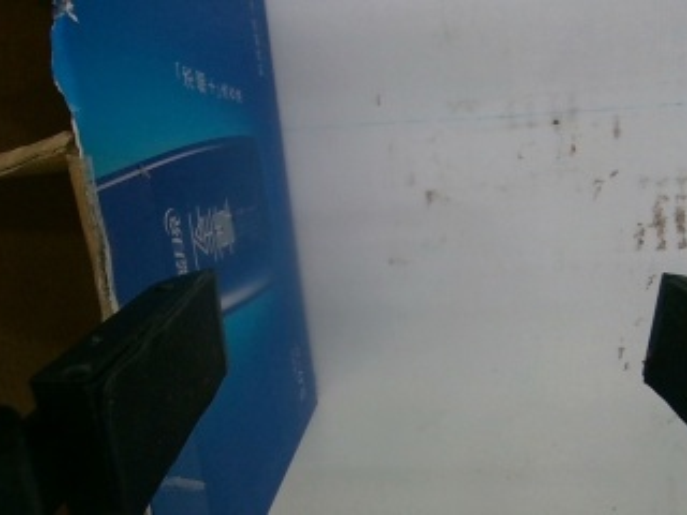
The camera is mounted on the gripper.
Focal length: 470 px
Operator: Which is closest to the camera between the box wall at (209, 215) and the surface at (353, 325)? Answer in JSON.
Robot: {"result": "box wall at (209, 215)"}
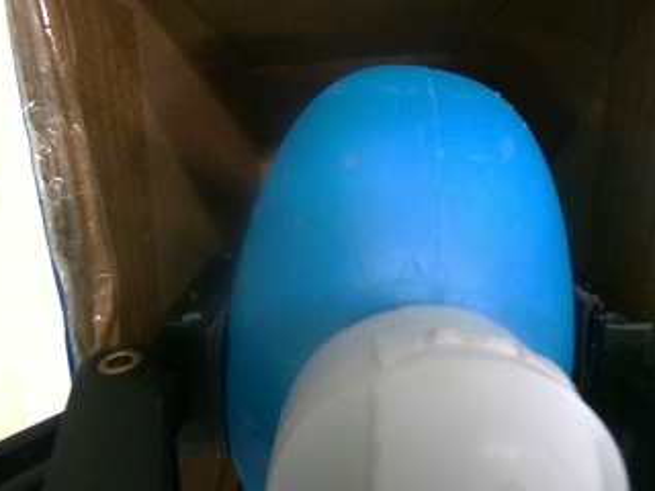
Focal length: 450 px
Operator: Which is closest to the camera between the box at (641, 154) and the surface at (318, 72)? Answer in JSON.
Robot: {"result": "box at (641, 154)"}
